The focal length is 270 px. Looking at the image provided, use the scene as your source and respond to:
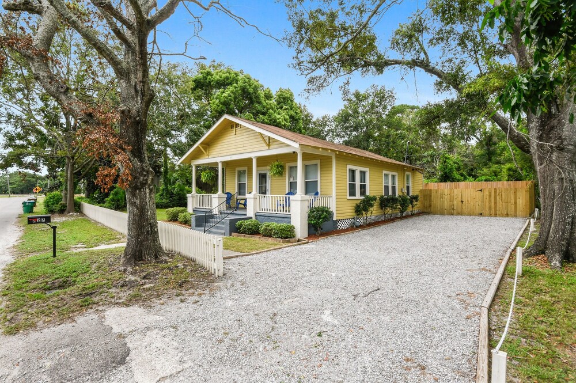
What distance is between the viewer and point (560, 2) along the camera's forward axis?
2244 mm

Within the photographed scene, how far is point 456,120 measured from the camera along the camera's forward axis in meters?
11.2

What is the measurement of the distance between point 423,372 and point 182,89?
75.5 feet

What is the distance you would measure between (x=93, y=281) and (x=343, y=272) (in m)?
5.01

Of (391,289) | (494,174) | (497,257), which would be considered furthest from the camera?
(494,174)

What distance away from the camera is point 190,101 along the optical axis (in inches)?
922

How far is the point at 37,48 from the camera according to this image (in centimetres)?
566

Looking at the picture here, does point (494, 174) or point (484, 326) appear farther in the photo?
point (494, 174)

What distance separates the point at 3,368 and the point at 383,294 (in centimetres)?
489

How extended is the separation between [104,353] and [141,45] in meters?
5.84

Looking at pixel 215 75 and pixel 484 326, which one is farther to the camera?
pixel 215 75

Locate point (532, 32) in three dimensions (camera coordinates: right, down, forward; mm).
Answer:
(2253, -1465, 2494)

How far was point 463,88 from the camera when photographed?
8969 millimetres

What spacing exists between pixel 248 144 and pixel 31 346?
10.8m

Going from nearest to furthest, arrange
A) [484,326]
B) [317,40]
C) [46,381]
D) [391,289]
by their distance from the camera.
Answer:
[46,381], [484,326], [391,289], [317,40]

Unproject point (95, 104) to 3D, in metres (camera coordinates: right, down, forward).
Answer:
(-4.32, -1.95, 6.07)

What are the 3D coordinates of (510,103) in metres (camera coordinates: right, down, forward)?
(2.28, -0.90, 2.77)

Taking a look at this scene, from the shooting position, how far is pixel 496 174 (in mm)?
21297

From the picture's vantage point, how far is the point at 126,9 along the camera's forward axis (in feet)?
20.2

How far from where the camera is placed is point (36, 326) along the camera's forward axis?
3.62 metres

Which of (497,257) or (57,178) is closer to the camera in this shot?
(497,257)

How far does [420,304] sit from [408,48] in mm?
9595

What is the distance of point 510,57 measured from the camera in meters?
9.46
